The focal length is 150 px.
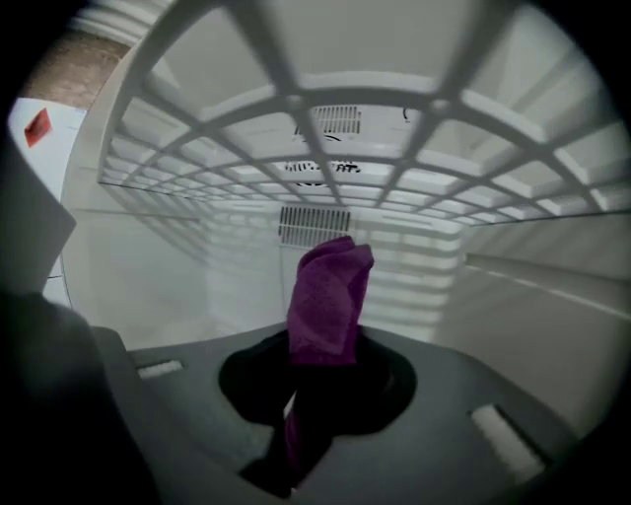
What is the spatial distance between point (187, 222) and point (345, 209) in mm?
214

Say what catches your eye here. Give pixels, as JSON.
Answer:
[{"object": "purple cloth", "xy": [330, 292]}, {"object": "white shelf", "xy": [344, 108]}]

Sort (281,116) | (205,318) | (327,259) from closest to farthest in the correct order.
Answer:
(327,259)
(281,116)
(205,318)

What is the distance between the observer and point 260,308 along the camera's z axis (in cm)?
19.0

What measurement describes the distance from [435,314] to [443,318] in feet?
0.037

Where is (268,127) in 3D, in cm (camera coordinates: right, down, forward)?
(-7.7, -18.0, 17.5)

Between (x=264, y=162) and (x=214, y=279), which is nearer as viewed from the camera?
(x=264, y=162)

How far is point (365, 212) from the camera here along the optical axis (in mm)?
153

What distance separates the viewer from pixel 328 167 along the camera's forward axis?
0.063 metres

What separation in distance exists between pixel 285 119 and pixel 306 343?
25.6 cm

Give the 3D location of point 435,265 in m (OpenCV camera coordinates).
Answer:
(0.122, 0.017, 0.136)

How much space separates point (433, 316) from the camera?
13.8 centimetres

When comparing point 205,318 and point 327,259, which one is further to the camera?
point 205,318

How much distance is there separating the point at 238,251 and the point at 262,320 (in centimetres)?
10.4

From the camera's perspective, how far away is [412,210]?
0.368 feet

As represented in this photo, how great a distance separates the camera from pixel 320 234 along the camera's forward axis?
0.167 metres

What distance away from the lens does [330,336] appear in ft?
0.231

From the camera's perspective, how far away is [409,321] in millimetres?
147
